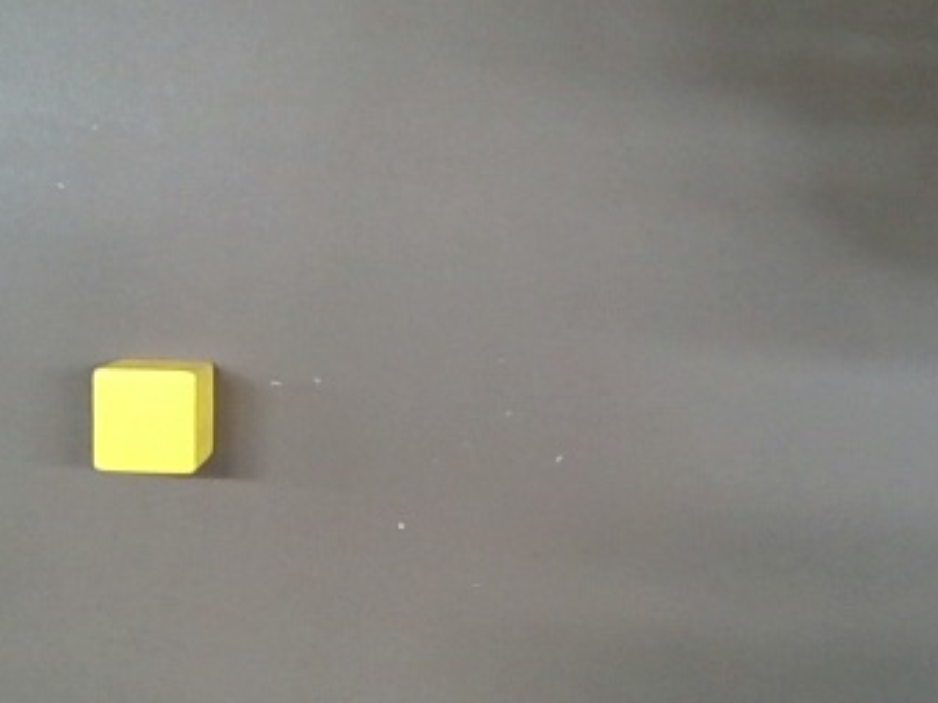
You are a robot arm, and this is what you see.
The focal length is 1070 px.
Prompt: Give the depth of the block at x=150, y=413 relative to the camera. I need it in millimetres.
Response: 501 millimetres

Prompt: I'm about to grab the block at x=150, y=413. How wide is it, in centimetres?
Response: 5.9 centimetres

